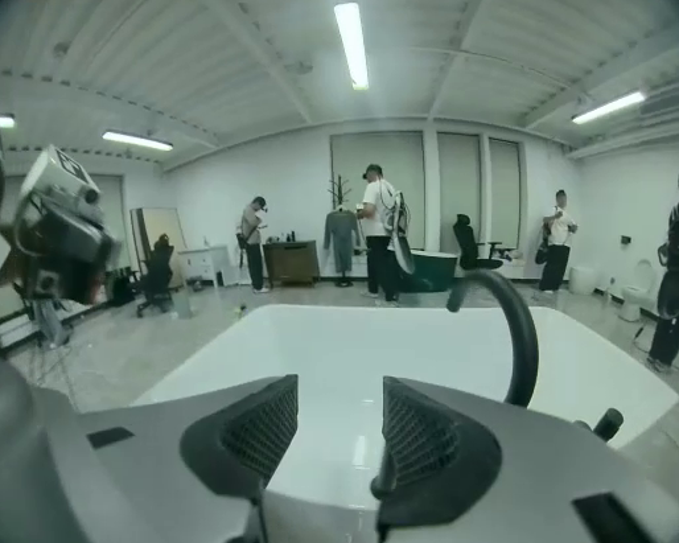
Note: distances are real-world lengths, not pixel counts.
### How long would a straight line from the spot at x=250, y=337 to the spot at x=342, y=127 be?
approx 329 cm

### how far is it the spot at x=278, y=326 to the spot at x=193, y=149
That's roughly 427 cm.

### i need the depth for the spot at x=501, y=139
The camera is 240 cm from the spot at x=501, y=139.

